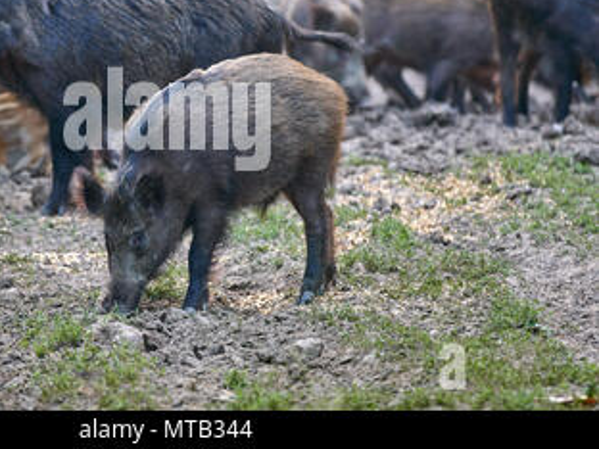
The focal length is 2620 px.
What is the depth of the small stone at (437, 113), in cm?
2164.1
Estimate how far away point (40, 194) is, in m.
17.781
